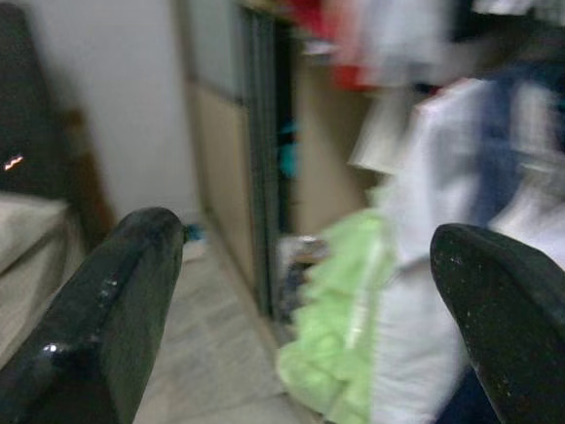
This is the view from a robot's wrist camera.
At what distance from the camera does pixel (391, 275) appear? 24.2 inches
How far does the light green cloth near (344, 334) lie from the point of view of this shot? 29.6 inches
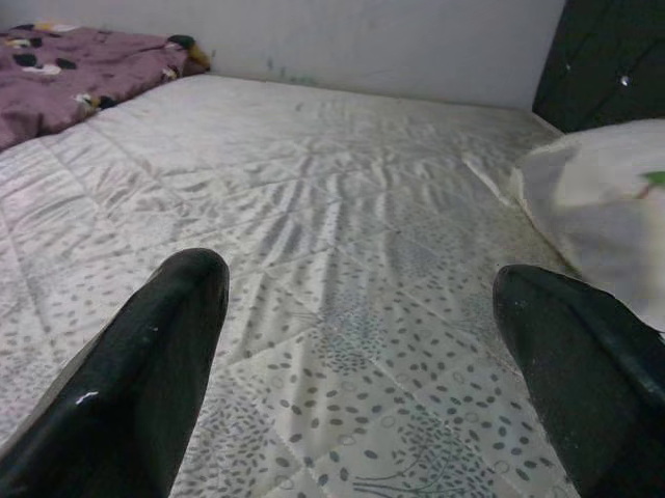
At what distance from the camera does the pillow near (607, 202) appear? 18.3 inches
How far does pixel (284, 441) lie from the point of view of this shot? 10.9 inches
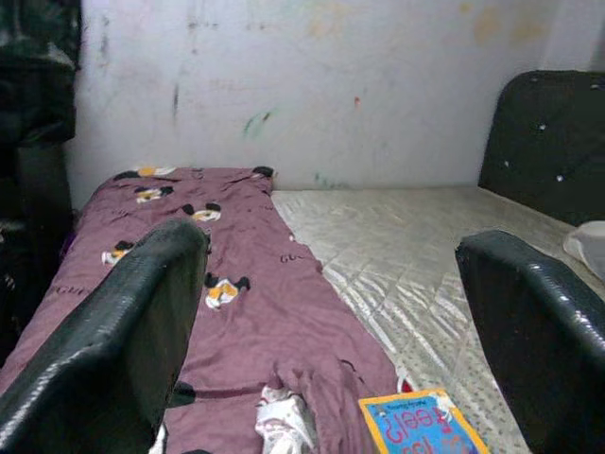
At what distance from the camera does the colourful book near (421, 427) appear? 21.5 inches
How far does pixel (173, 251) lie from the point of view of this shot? 3.1 inches
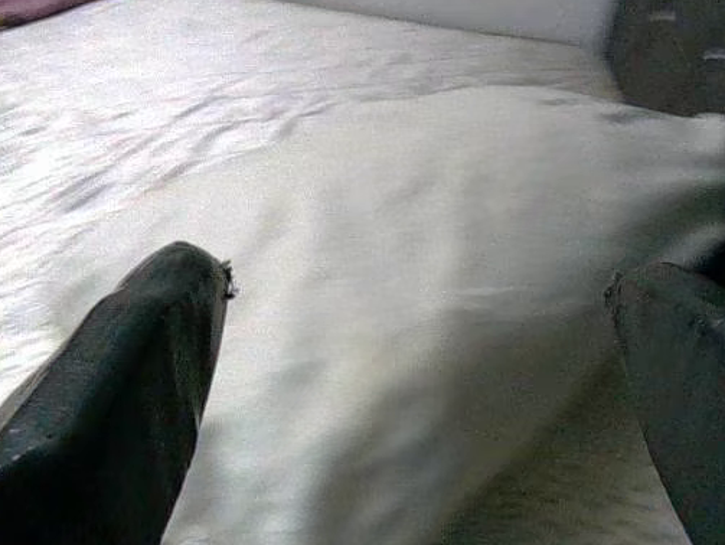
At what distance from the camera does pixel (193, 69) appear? 37.8 inches
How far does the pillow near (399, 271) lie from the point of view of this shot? 11.9 inches
